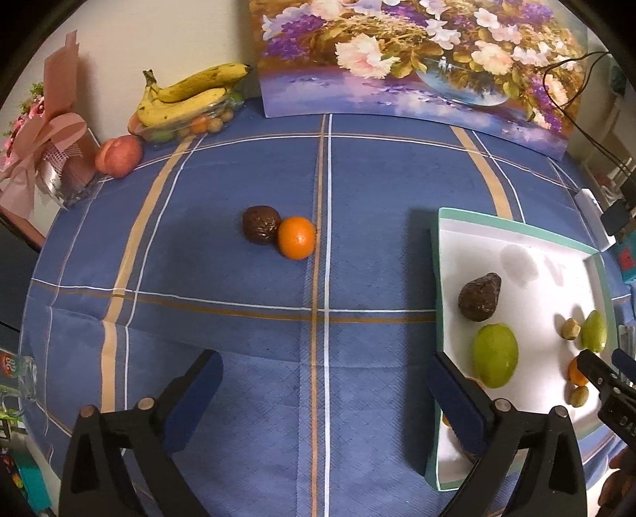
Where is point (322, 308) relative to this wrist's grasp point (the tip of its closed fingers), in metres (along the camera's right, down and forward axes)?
(0.001, -0.011, 0.063)

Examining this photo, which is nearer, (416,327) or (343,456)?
(343,456)

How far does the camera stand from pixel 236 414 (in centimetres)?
16.2

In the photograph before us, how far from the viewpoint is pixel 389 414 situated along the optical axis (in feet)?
0.520

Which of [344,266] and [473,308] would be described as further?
[344,266]

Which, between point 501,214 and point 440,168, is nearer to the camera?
point 501,214

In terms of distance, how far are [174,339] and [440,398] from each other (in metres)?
0.208

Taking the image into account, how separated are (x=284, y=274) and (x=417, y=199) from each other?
0.153m

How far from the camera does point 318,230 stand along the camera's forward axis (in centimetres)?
22.1

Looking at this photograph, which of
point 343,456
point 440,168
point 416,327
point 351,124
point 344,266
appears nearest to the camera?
point 343,456

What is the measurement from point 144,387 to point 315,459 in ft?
0.546

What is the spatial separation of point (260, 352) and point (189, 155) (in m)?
0.298

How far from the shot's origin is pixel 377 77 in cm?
25.1

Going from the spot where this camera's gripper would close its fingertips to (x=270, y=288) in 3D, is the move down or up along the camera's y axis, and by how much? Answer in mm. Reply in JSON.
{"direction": "up", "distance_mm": 27}

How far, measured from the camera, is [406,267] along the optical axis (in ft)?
0.667

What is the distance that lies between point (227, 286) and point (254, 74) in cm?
37.8

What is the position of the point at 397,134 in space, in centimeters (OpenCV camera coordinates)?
(10.2, -19.5, 27.6)

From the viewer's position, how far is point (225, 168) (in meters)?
0.263

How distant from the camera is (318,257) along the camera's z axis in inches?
8.30

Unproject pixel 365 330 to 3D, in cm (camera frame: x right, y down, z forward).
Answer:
(3.4, 3.9, 18.5)

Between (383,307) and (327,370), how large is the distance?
6.6 cm

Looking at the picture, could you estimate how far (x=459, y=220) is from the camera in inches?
7.85

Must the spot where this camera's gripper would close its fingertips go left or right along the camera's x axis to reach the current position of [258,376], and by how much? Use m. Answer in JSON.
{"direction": "left", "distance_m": 0.048}

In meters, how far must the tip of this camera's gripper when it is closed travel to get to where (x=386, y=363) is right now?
0.072

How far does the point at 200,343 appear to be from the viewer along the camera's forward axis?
0.185 meters

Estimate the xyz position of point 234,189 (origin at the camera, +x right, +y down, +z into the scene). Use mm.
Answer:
(-97, -101, 247)

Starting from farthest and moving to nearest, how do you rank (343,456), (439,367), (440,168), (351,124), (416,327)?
1. (351,124)
2. (440,168)
3. (416,327)
4. (343,456)
5. (439,367)
